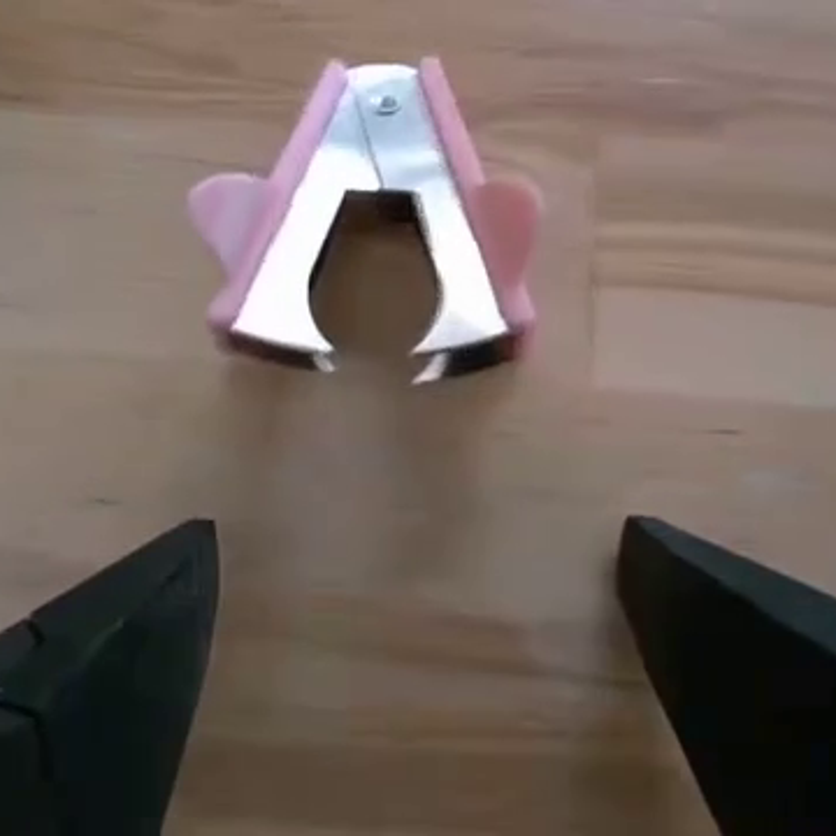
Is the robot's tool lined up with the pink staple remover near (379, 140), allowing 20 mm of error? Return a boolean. False
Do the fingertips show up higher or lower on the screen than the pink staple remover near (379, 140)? Lower
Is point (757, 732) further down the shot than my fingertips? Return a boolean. True
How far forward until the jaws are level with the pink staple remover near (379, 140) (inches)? 1.1
